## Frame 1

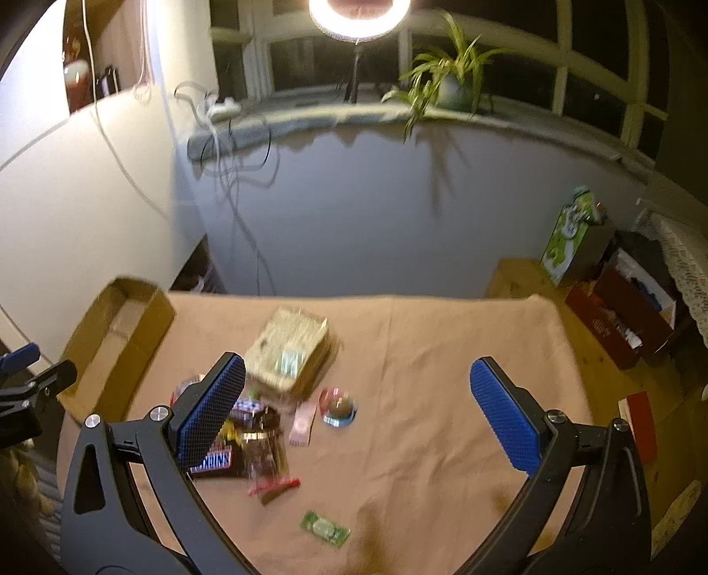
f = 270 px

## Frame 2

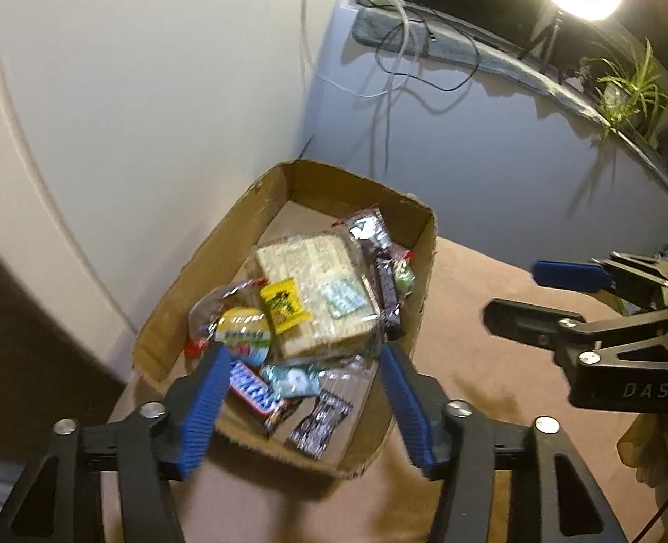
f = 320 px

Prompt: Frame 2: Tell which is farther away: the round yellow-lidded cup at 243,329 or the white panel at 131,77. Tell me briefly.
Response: That's the round yellow-lidded cup.

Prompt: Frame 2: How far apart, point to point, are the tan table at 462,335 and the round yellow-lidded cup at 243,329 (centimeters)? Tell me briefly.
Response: Estimated: 21 cm.

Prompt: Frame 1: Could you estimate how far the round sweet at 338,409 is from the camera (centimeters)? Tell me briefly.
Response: The depth is 27 cm.

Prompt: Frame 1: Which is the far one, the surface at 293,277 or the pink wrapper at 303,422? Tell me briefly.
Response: The surface at 293,277 is further.

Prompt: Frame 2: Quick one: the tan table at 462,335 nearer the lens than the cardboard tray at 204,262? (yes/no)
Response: No.

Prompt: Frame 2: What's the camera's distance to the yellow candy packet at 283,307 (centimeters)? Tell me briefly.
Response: 23 cm or so.

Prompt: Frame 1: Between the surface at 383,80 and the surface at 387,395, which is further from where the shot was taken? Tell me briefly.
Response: the surface at 383,80

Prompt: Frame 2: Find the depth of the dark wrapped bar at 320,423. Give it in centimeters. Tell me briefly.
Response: 21 cm or so.

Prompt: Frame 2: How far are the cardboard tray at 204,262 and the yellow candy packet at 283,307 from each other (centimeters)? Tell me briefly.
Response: I'd say 7 cm.

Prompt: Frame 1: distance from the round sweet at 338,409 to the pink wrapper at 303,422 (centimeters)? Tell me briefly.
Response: Estimated: 4 cm.

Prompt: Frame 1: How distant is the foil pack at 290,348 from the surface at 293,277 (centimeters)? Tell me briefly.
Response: approx 62 cm

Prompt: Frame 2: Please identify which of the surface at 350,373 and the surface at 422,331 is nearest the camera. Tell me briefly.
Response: The surface at 350,373 is closer to the camera.

